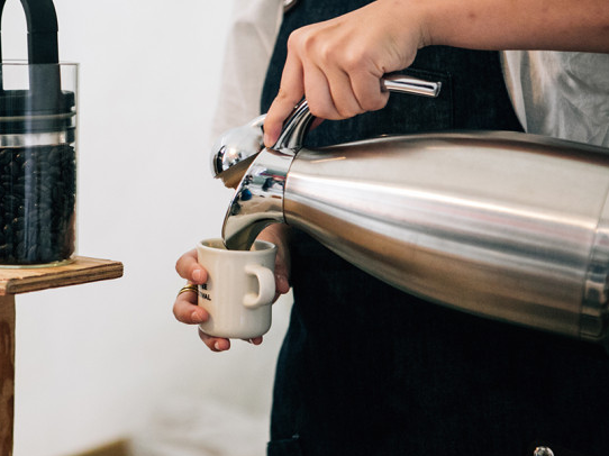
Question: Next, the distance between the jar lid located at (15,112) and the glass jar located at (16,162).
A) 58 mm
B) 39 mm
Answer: B)

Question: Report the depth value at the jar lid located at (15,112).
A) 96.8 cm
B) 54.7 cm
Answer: A)

